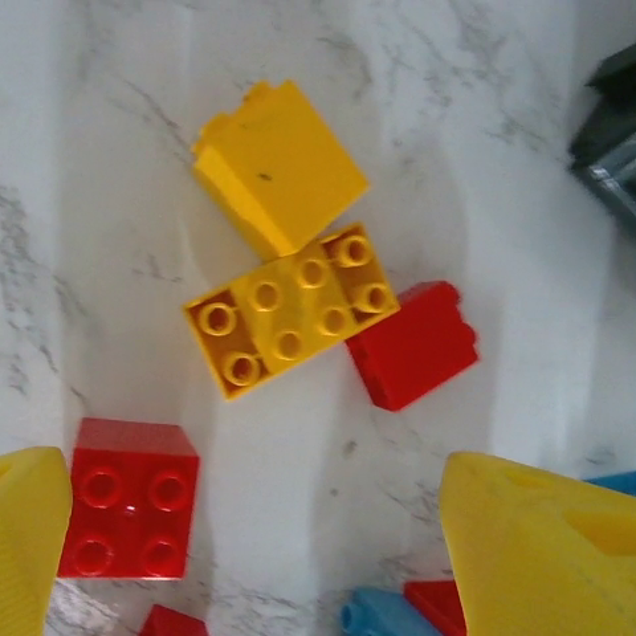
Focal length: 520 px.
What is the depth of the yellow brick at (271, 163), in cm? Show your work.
Actual size: about 4.0 cm
Opposite edges: (233, 114), (322, 228)
Size in the image = sqrt((322 - 233)^2 + (228 - 114)^2) = 145 px
Depth = focal length * actual size / size in the image = 520 * 4.0 / 145 = 14.3 cm
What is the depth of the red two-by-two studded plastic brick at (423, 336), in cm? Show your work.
Actual size: about 4.0 cm
Opposite edges: (361, 376), (460, 314)
Size in the image = sqrt((460 - 361)^2 + (376 - 314)^2) = 117 px
Depth = focal length * actual size / size in the image = 520 * 4.0 / 117 = 17.8 cm
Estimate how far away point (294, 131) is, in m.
0.14
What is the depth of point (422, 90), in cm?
19.1
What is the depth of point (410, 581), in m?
0.19
